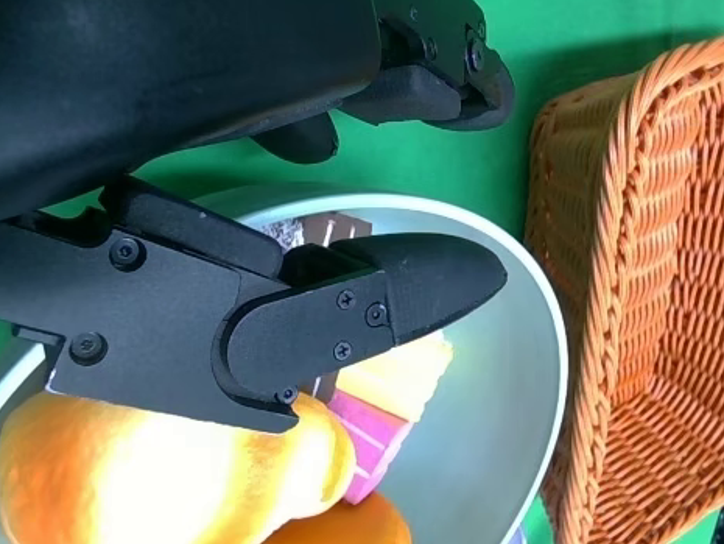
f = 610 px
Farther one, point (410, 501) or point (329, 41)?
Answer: point (410, 501)
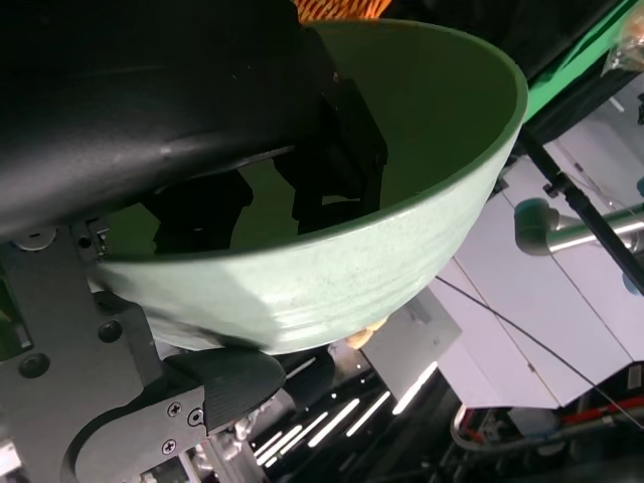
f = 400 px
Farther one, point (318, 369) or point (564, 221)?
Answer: point (318, 369)
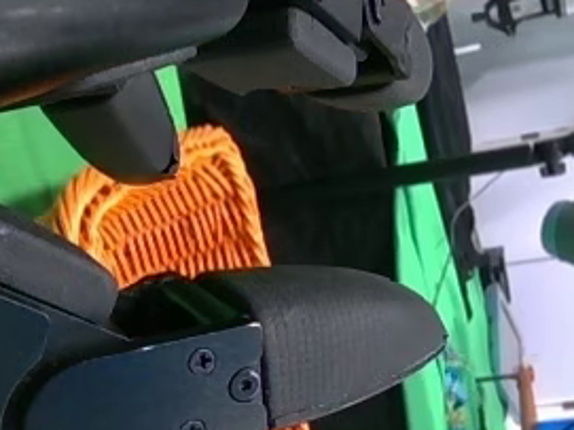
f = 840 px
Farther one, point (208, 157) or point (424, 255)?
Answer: point (424, 255)
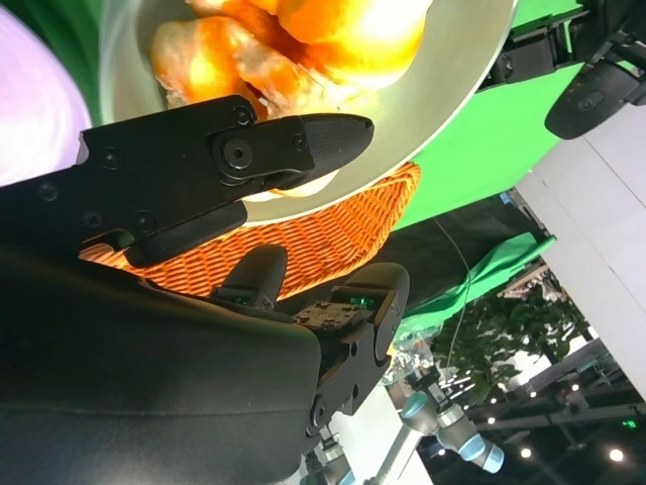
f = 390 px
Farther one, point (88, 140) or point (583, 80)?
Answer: point (583, 80)
